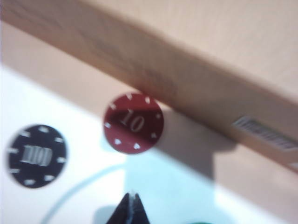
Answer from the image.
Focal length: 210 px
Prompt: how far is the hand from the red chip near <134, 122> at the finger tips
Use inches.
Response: 1.9

